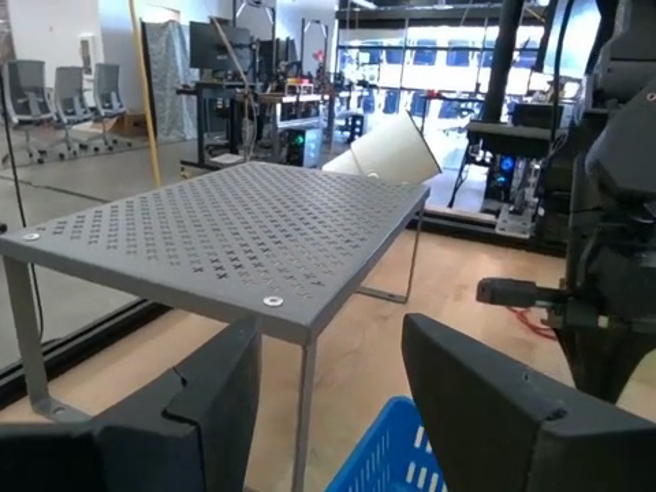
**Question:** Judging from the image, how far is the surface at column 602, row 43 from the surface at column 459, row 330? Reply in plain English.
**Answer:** That's roughly 38.3 cm.

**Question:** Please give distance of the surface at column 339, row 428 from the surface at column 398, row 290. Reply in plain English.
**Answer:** roughly 25.0 cm

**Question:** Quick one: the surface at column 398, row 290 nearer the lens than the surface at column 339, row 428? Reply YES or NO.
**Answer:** NO

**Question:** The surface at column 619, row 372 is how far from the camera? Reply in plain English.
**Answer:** Somewhere near 34.1 cm.

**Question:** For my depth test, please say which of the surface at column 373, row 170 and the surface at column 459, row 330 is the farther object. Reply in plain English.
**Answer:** That's the surface at column 373, row 170.

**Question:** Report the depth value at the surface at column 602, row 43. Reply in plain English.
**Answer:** 54.6 cm or so.

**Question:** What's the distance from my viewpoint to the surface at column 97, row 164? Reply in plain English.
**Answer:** That's 481.7 cm.

